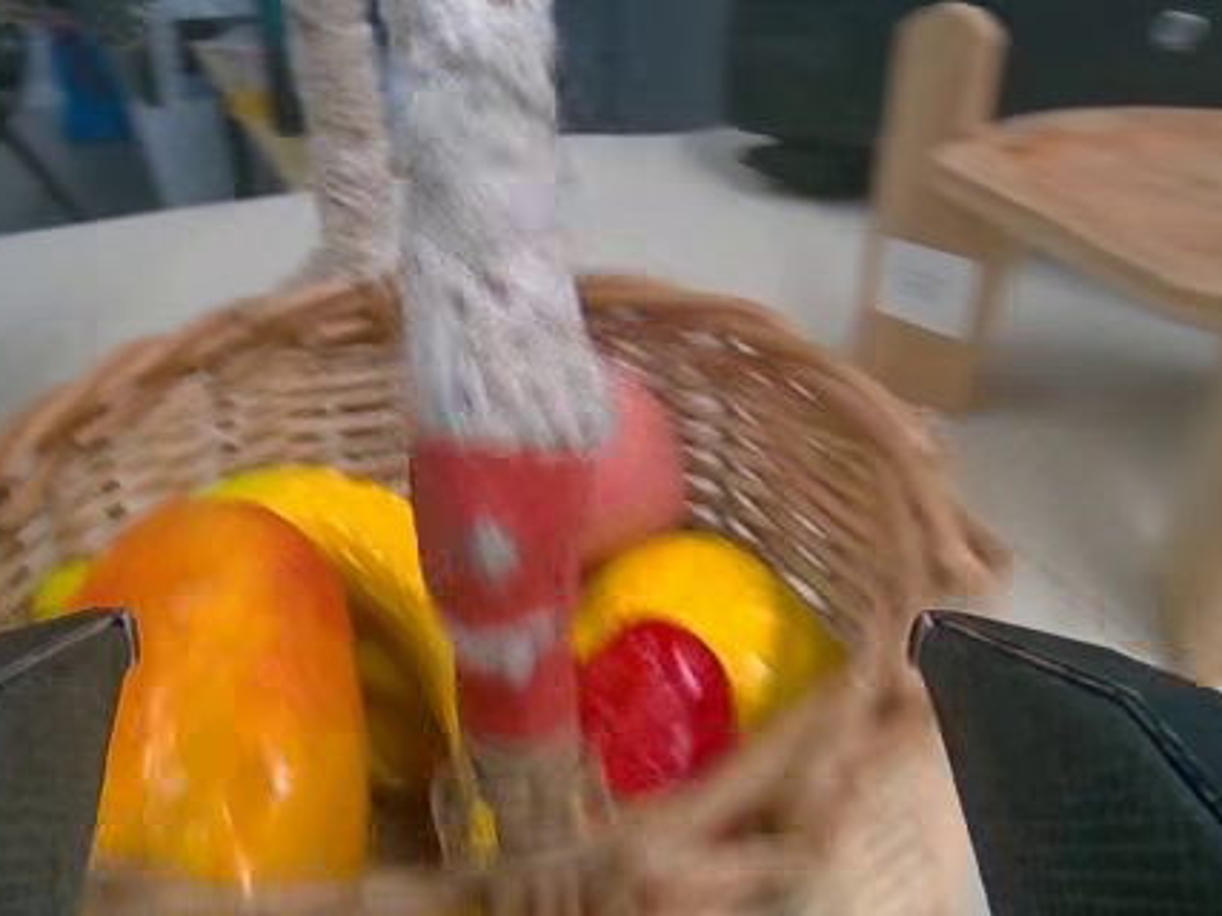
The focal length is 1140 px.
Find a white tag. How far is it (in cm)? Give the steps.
Position in the image: (925, 284)
Edges: (880, 277), (974, 301)
Apparent size = sqrt((974 - 880)**2 + (301 - 277)**2) = 97 px
Physical size ~ 3.6 cm
Depth = focal length * physical size / apparent size = 1140 * 3.6 / 97 = 42.3 cm
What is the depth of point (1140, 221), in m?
0.32
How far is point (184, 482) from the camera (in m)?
0.27
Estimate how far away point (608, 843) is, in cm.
12.3
